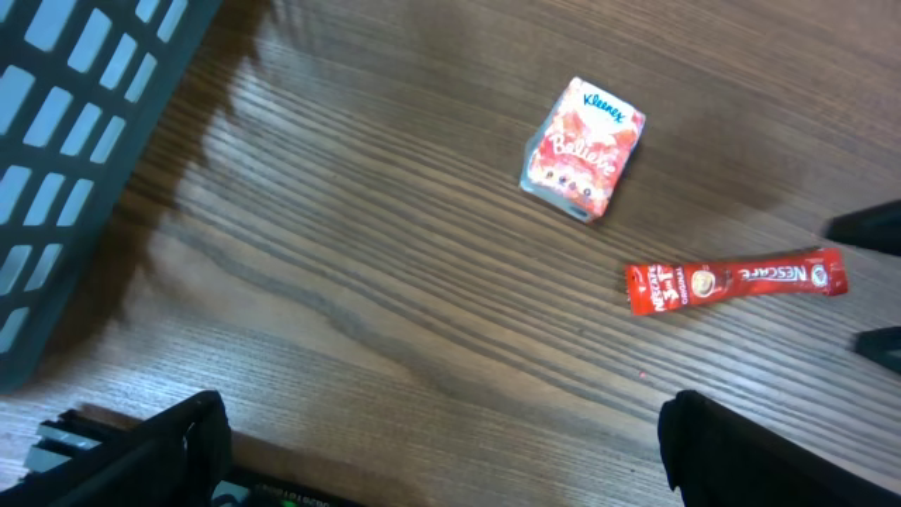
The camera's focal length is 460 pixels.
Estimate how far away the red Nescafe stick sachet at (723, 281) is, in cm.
31.8
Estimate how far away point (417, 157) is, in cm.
29.7
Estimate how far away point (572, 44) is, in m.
0.31
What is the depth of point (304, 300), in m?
0.29
